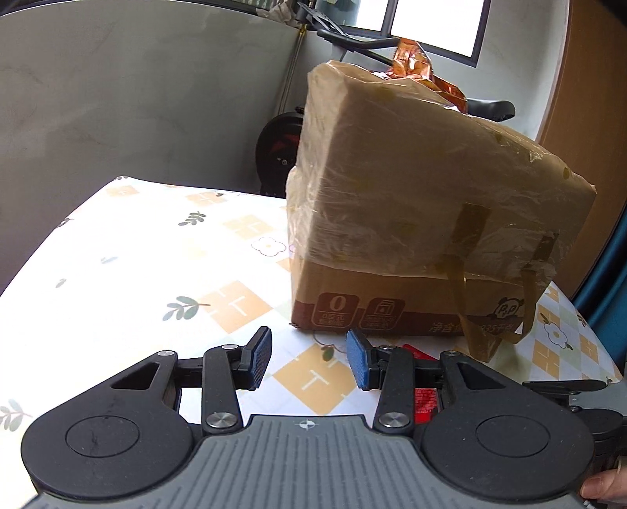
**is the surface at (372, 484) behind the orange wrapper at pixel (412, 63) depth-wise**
No.

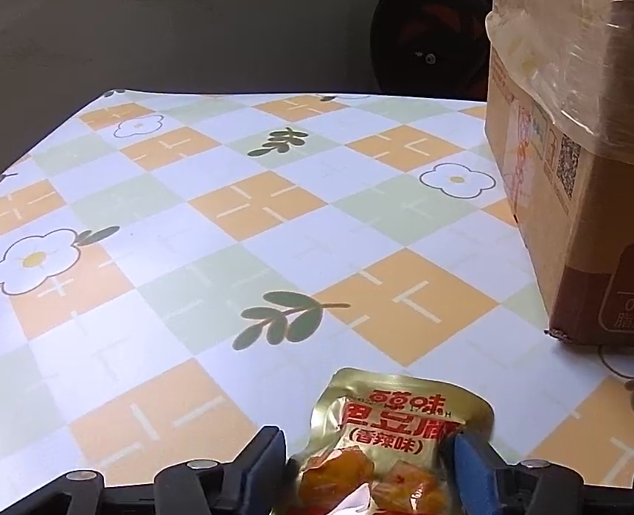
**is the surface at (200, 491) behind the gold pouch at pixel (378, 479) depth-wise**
No.

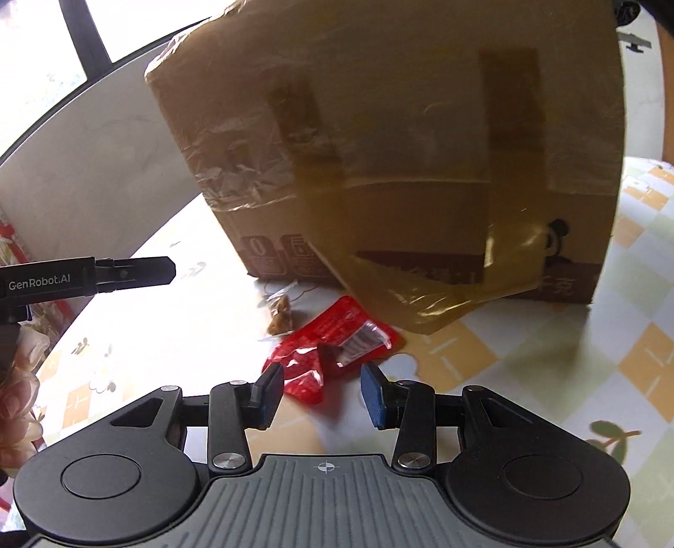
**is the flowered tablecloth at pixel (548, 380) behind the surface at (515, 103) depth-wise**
Yes.

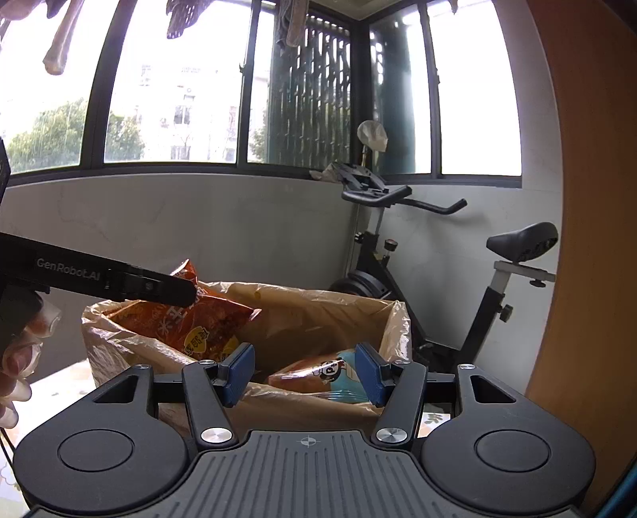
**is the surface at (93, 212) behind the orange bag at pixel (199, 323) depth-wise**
Yes.

